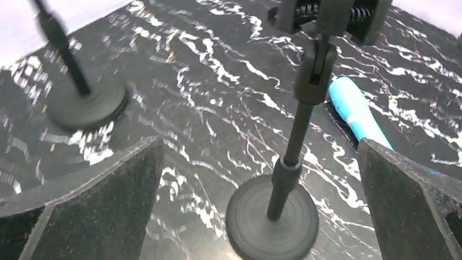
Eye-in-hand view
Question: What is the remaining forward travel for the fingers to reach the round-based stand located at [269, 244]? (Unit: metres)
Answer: roughly 0.037 meters

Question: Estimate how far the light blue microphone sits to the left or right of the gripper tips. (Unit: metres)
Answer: right: 0.122 meters

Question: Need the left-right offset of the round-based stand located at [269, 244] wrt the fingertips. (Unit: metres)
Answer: right: 0.007 meters

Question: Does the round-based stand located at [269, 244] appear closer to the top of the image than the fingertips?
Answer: no

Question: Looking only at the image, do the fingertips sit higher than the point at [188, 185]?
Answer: yes

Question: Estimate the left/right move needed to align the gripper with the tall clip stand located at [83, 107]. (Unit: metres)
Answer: left: 0.247 meters

